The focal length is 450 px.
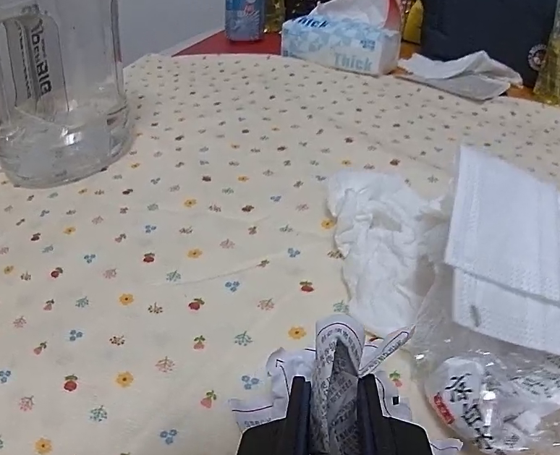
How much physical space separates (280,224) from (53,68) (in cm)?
19.6

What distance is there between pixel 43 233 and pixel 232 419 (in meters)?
0.182

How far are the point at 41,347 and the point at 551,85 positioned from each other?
2.144ft

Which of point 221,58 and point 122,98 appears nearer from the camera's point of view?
point 122,98

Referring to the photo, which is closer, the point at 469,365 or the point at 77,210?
the point at 469,365

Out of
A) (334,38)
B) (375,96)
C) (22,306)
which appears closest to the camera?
(22,306)

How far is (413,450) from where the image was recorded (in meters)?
0.080

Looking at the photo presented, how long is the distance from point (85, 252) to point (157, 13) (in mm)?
963

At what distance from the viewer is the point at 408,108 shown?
445 mm

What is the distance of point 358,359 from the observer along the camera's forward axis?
10.9cm

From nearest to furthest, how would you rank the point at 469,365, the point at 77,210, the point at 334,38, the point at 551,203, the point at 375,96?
the point at 469,365 < the point at 551,203 < the point at 77,210 < the point at 375,96 < the point at 334,38

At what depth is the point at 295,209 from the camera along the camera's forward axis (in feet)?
0.925

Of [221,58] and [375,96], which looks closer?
[375,96]

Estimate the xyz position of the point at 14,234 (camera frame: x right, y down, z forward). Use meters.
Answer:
(-0.178, 0.000, 0.260)

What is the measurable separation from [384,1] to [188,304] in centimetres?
46.8

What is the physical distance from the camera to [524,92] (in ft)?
1.884

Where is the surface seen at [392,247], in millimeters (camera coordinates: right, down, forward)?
(57, 9, 219)

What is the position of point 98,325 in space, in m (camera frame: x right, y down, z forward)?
(-0.090, 0.045, 0.201)

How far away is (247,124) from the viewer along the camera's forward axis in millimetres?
389

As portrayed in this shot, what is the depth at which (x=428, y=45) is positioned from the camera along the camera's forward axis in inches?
24.57

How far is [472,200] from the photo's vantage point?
176 mm

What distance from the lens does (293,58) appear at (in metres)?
0.556

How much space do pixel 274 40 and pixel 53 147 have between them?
47.8 centimetres
